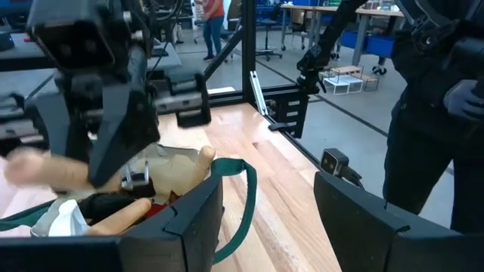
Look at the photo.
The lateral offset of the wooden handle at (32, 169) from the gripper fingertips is 4.3in to the left.
